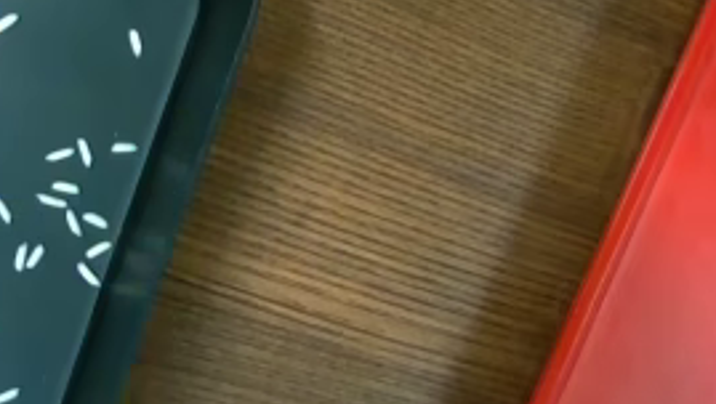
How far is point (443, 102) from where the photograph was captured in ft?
0.724

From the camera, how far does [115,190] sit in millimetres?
204

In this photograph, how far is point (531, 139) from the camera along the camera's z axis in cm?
22.7

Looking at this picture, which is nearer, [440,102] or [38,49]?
[38,49]

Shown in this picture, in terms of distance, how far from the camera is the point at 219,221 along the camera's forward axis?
0.698 ft

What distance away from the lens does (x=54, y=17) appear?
0.196 m

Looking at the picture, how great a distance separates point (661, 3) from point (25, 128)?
6.39 inches

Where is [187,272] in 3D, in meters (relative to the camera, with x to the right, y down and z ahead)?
(-0.042, 0.018, 0.213)

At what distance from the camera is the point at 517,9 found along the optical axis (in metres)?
0.222

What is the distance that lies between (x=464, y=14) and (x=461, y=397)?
101 mm

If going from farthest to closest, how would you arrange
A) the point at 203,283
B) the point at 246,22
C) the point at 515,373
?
the point at 515,373
the point at 203,283
the point at 246,22

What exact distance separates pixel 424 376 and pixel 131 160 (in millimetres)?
94

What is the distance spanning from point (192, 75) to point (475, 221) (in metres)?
0.081

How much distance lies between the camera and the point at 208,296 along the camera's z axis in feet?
0.704

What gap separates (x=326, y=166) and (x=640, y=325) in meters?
0.099

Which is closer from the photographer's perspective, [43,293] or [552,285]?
[43,293]

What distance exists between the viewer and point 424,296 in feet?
0.743

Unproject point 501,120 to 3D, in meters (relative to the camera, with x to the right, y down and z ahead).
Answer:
(0.037, -0.021, 0.225)

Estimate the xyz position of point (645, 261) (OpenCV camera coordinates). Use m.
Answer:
(0.079, 0.017, 0.237)

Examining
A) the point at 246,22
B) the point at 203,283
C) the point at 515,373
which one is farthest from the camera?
the point at 515,373

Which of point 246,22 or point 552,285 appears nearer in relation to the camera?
point 246,22

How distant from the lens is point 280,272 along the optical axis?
0.714 feet

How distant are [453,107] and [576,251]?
52mm
